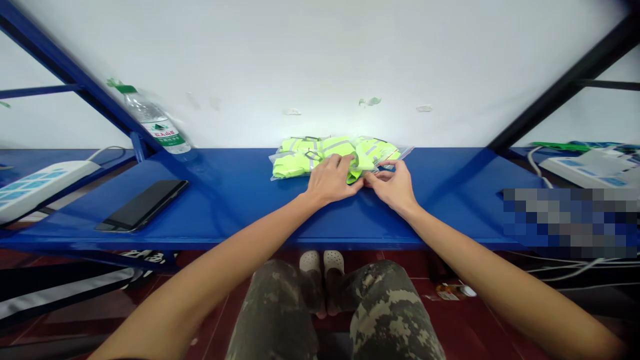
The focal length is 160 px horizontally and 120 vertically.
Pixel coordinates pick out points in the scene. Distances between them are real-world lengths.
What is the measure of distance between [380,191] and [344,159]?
0.332 ft

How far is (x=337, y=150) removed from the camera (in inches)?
14.70

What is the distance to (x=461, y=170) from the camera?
0.587 m

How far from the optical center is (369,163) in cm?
33.1

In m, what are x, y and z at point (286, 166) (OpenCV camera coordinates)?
(-0.078, -0.045, 0.369)

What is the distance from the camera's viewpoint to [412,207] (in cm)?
25.2

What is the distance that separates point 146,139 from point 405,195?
2.464 ft

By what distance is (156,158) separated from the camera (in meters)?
0.539

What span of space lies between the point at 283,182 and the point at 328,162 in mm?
160

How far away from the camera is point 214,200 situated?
2.151 ft

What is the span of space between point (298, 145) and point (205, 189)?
48.4 cm

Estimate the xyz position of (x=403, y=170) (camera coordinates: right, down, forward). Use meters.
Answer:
(0.154, -0.024, 0.288)

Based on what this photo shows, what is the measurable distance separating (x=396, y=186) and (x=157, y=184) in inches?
21.41

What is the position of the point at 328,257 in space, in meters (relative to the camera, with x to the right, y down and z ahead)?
(0.049, 0.560, 0.866)

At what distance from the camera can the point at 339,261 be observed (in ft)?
2.798

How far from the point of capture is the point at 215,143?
1.752 feet

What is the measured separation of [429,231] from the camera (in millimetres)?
234

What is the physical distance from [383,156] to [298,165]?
0.709 feet
